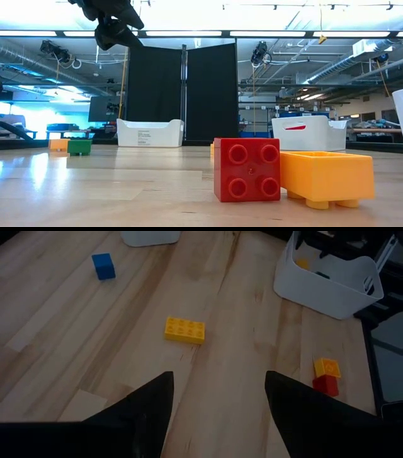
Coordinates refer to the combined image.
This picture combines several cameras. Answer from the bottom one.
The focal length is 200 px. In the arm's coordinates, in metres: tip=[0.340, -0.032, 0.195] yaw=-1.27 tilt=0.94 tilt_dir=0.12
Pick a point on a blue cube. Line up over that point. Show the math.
Blue cube: at (103, 265)
Where the gripper would land: (175, 438)
Gap right in the image ≈ -0.147 m
Gap up in the image ≈ 0.256 m
Image right, in the arm's axes = (cos(yaw), sin(yaw)) = (cos(-1.27), sin(-1.27)) = (0.296, -0.955)
Image up, in the arm's axes = (-sin(yaw), cos(yaw)) = (0.955, 0.296)
Move = gap right * image right + gap up * image up = -0.147 * (0.296, -0.955) + 0.256 * (0.955, 0.296) = (0.201, 0.216) m
New position = tip + move = (0.340, -0.032) + (0.201, 0.216) = (0.541, 0.184) m
Length of the move = sqrt(0.201^2 + 0.216^2) = 0.295 m
Lined up to begin with (within 0.02 m)? 0.295 >= 0.02, so no
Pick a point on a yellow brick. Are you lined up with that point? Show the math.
Yellow brick: at (184, 330)
Where the gripper would land: (175, 438)
Gap right in the image ≈ 0.000 m
Gap up in the image ≈ 0.154 m
Image right, in the arm's axes = (cos(yaw), sin(yaw)) = (cos(-1.27), sin(-1.27)) = (0.296, -0.955)
Image up, in the arm's axes = (-sin(yaw), cos(yaw)) = (0.955, 0.296)
Move = gap right * image right + gap up * image up = 0.000 * (0.296, -0.955) + 0.154 * (0.955, 0.296) = (0.147, 0.046) m
New position = tip + move = (0.340, -0.032) + (0.147, 0.046) = (0.487, 0.014) m
Length of the move = sqrt(0.147^2 + 0.046^2) = 0.154 m
Lined up (within 0.02 m)? 0.154 >= 0.02, so no
